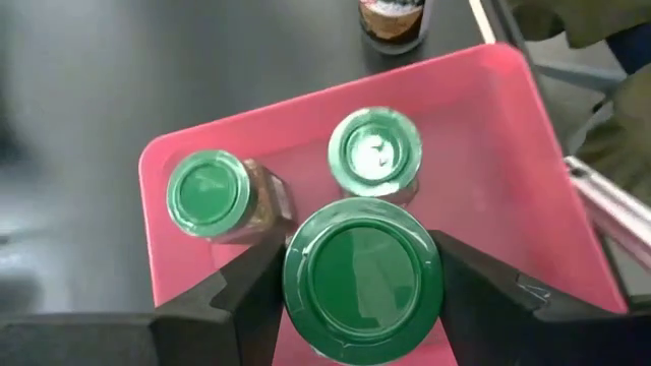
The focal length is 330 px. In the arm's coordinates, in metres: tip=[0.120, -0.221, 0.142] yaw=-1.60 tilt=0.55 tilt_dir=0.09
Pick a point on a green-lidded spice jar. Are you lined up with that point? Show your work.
Green-lidded spice jar: pixel (361, 268)
Spot straight below the gripper: (358, 243)
Offset right in the picture ≈ 0.000 m
Offset up in the picture ≈ -0.007 m
Picture right, in the arm's axes = (cos(yaw), sin(yaw)) = (cos(-1.60), sin(-1.60)) = (-0.029, -1.000)
Picture up, in the arm's axes = (-sin(yaw), cos(yaw)) = (1.000, -0.029)
Move = offset right · picture right + offset up · picture up = 0.000 · (-0.029, -1.000) + (-0.007) · (1.000, -0.029) = (-0.007, 0.000) m
Goal = tip + move = (0.120, -0.221) + (-0.007, 0.000) = (0.113, -0.221) m
Length of the move = √((-0.007)² + 0.000²) = 0.007 m
Lined up (within 0.02 m)? 0.007 < 0.02, so yes
